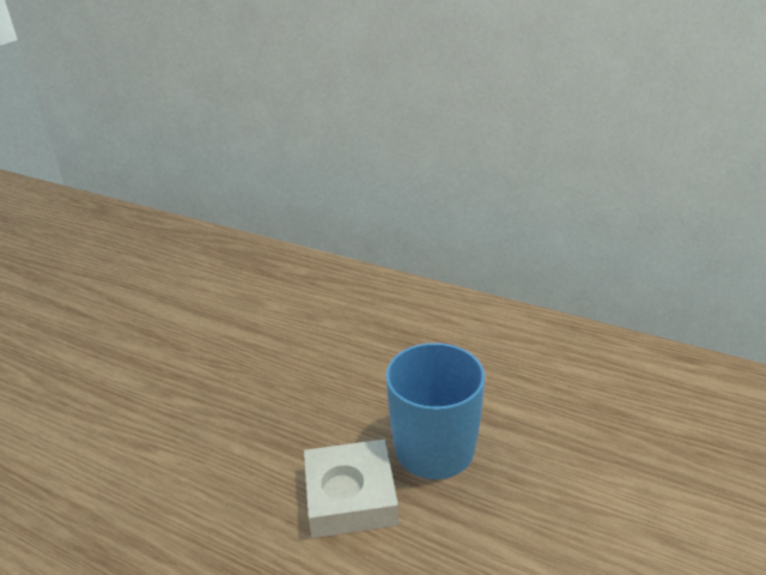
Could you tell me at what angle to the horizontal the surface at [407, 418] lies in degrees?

88°

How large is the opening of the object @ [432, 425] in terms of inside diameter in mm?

80 mm

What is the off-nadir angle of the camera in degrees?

56°

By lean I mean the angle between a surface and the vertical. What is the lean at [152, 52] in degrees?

0°

